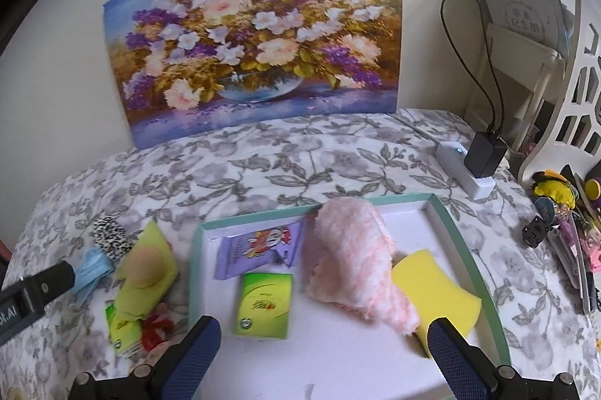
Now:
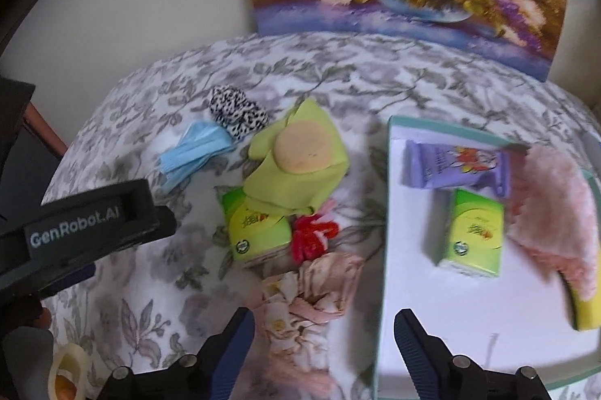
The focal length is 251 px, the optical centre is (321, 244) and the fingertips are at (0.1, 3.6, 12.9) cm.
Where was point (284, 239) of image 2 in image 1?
[138, 336]
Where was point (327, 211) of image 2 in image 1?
[163, 312]
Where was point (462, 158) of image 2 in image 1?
[254, 243]
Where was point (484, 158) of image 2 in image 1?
[273, 237]
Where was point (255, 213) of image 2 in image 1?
[121, 320]
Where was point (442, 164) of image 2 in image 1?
[238, 254]
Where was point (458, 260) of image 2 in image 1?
[245, 333]
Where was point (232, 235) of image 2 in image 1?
[112, 336]
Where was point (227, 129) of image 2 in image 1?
[107, 255]
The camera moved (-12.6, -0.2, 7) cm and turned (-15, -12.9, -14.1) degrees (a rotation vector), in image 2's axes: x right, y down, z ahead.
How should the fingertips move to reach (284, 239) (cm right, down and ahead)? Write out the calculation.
In image 1: (138, 336)
Lens distortion: too large to triangulate
Depth ≈ 18.1 cm
Right of the camera = (x - centre x) * depth / focal length = (284 - 321) * 18.1 / 251 = -2.7 cm
Down from the camera = (y - centre y) * depth / focal length = (239 - 244) * 18.1 / 251 = -0.4 cm
From the fingertips = (right, down, depth) - fingertips = (-2.7, -0.4, 18.1) - (0.1, 3.6, 12.9) = (-2.8, -4.0, 5.2) cm
Would closing now pinch that exact spot? no
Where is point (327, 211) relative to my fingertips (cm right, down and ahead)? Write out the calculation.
In image 1: (163, 312)
Lens distortion: too large to triangulate
Depth ≈ 19.5 cm
Right of the camera = (x - centre x) * depth / focal length = (327 - 321) * 19.5 / 251 = 0.5 cm
Down from the camera = (y - centre y) * depth / focal length = (211 - 244) * 19.5 / 251 = -2.6 cm
From the fingertips = (right, down, depth) - fingertips = (0.5, -2.6, 19.5) - (0.1, 3.6, 12.9) = (0.4, -6.2, 6.6) cm
Would closing now pinch that exact spot? no
